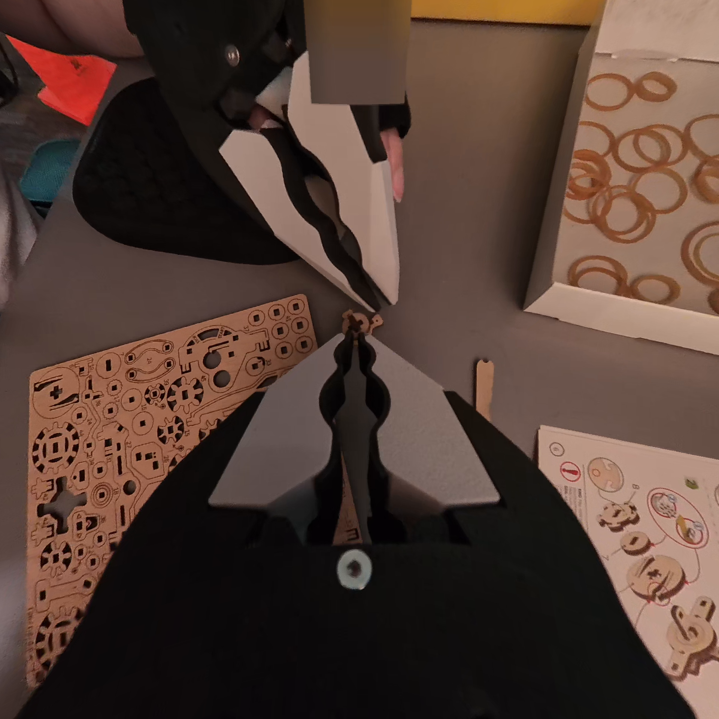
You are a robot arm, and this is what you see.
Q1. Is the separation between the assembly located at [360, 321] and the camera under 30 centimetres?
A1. yes

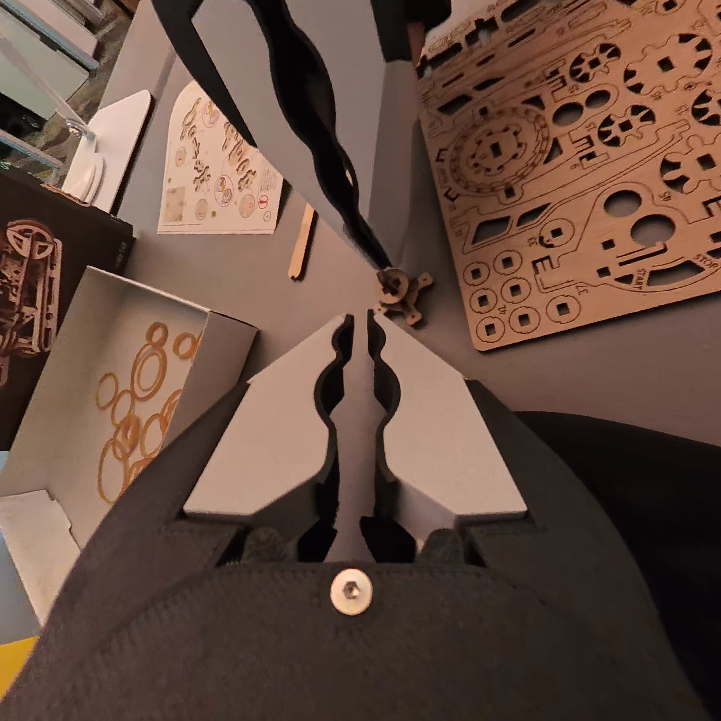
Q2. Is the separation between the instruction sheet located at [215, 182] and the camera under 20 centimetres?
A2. no

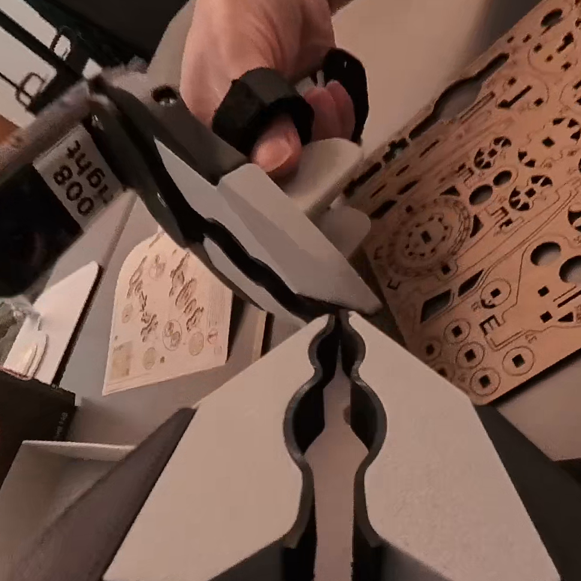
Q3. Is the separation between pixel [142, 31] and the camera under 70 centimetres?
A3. no

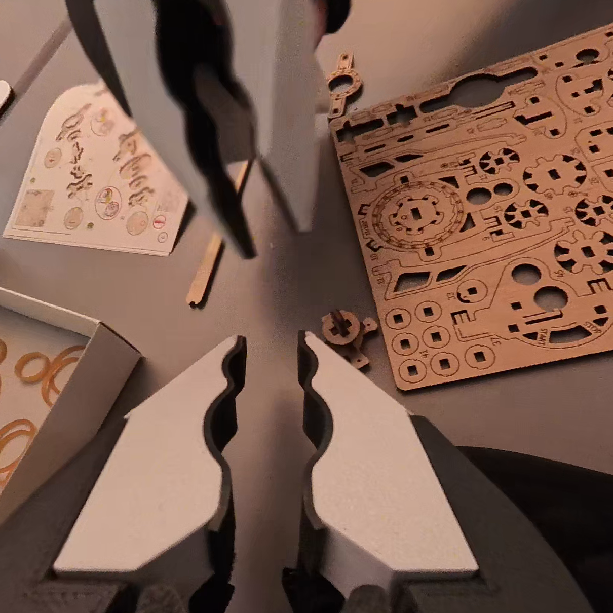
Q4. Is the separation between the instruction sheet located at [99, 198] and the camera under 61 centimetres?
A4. yes

